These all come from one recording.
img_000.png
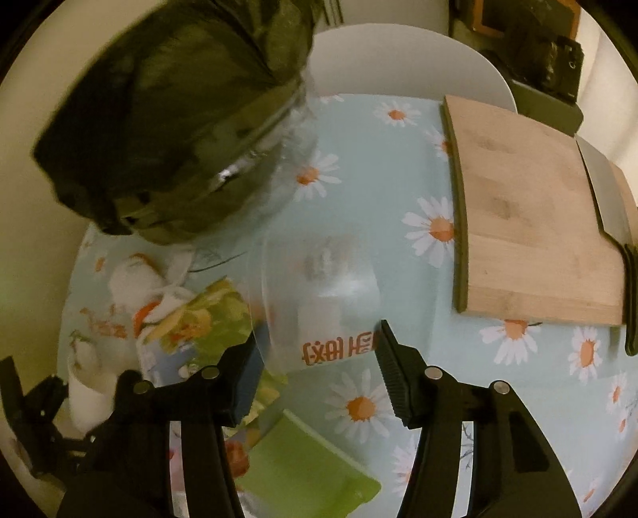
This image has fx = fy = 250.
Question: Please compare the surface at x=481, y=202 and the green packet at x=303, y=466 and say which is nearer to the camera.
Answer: green packet at x=303, y=466

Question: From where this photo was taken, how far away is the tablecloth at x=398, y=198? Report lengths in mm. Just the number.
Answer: 194

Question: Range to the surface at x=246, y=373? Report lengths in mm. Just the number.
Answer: 80

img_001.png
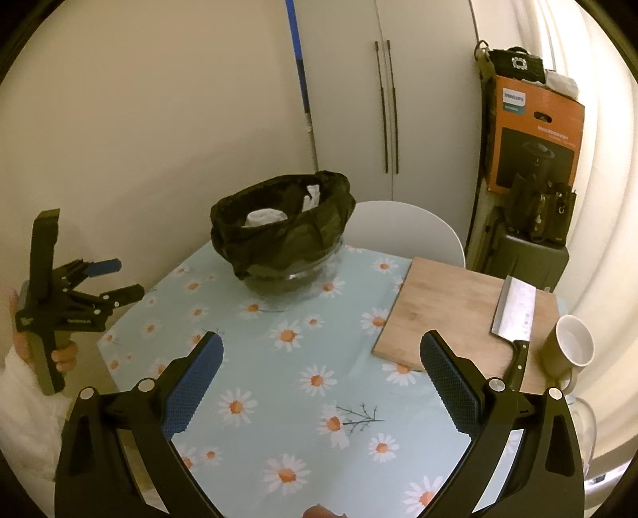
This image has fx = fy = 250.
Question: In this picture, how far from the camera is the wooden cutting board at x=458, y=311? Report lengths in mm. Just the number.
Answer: 373

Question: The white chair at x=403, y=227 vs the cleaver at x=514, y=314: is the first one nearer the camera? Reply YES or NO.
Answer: NO.

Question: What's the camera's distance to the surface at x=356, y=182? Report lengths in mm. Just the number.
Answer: 1456

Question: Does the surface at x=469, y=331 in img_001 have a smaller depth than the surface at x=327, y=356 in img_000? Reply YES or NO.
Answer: NO.

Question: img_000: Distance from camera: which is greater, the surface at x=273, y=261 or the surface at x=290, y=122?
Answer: surface at x=290, y=122

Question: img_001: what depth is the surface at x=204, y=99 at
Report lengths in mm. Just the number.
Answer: 599

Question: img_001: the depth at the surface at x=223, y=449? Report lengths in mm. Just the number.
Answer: 257

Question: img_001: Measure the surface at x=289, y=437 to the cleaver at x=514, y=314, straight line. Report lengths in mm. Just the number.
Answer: 421

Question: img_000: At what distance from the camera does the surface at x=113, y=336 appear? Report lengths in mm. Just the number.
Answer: 213

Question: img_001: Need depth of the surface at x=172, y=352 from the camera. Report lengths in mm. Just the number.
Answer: 401

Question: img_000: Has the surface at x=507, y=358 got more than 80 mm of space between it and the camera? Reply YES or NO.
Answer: YES.

